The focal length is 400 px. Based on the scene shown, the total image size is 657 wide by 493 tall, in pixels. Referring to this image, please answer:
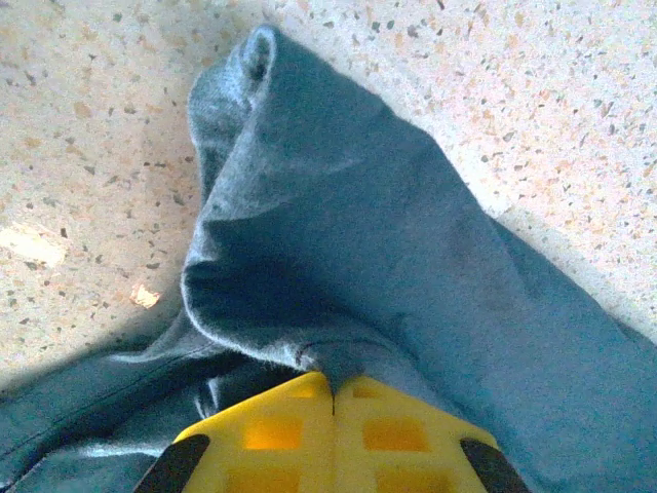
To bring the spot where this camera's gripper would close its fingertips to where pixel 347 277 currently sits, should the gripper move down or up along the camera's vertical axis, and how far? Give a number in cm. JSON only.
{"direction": "up", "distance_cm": 2.3}

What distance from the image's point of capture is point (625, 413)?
22.4 cm

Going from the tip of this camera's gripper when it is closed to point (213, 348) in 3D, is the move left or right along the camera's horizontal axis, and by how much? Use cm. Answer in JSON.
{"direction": "left", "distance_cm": 4.3}

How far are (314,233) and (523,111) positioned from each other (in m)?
0.09

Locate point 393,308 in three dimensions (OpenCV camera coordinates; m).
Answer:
(0.025, 0.024, 0.156)

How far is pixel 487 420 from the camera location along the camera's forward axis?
0.20 meters

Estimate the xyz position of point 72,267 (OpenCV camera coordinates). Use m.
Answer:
(-0.085, 0.007, 0.131)

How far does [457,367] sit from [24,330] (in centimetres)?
17.0

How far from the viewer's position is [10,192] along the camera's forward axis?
118mm

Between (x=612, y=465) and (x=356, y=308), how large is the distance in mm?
217

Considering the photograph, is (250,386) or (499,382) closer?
(250,386)

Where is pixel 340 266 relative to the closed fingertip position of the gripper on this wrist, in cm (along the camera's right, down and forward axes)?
(0.3, -2.7, 5.0)

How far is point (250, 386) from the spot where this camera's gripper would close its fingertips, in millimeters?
56

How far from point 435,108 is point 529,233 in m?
0.07

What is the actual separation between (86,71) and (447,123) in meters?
0.11

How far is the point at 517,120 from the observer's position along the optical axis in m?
0.14

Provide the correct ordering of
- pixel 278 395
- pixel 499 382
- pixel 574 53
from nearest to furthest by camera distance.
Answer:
pixel 278 395, pixel 574 53, pixel 499 382

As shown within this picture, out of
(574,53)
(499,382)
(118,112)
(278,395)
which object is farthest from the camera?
(499,382)

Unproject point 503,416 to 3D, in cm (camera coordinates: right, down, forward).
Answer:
(8.8, 8.6, 20.0)

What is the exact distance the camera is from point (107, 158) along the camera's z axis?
0.12m

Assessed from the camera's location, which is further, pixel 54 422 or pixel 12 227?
pixel 54 422

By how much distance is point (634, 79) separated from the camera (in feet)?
0.49

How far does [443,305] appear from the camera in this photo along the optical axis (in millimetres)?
161

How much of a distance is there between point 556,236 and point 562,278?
0.060 ft

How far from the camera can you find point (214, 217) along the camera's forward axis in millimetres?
119

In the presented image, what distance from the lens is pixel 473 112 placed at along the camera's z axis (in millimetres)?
140
